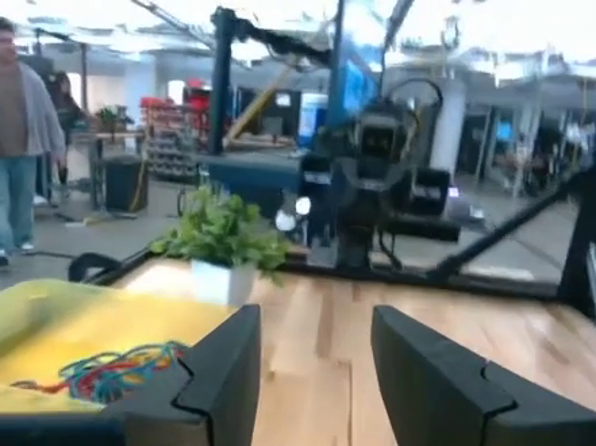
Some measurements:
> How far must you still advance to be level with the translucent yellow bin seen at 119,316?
The translucent yellow bin seen at 119,316: 11 inches.
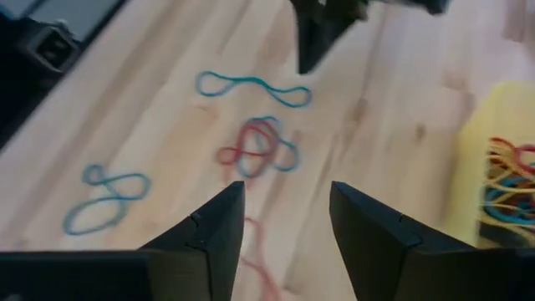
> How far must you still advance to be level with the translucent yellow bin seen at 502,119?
The translucent yellow bin seen at 502,119: 6 inches.
